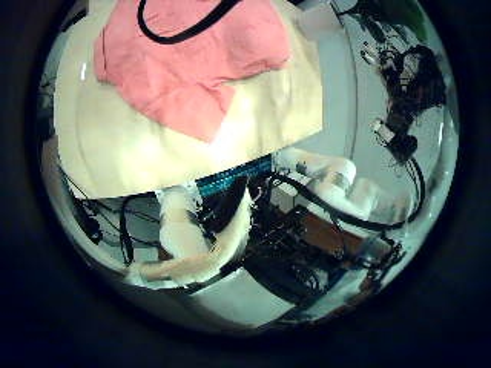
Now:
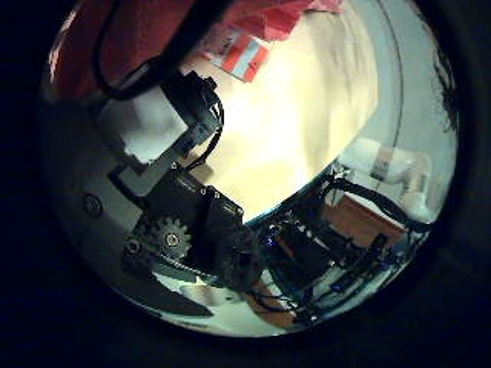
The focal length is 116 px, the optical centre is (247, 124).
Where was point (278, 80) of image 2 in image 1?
[229, 107]
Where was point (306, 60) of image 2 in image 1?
[244, 100]
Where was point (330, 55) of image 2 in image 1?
[262, 97]
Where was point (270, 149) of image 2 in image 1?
[223, 133]
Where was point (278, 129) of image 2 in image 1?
[227, 126]
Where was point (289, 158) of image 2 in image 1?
[232, 141]
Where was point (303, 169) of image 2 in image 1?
[240, 150]
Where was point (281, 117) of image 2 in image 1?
[229, 121]
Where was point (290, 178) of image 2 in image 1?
[233, 153]
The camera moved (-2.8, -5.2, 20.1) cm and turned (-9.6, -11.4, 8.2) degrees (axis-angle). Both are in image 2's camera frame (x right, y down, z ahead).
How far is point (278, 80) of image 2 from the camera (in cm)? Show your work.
Same point in image 1: (229, 107)
Lens distortion: small
Corrected for the turn = (229, 107) rotated by (9.6, 11.4, -8.2) degrees = (248, 88)
Parallax in x = 248 - 278 = -30 px
Pixels from centre = 248 - 247 = 1 px
Depth = (focal length × move right - pixels from centre × move ahead) / parallax = (116 × (-2.8) - 1 × 20.1) / (-30) = (-324.8 - 20.1) / (-30) = -344.9 / (-30) = 11.5 cm
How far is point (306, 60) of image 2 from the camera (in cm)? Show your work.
Same point in image 1: (244, 100)
Lens distortion: too large to triangulate
Estimated depth ≈ 12.4 cm
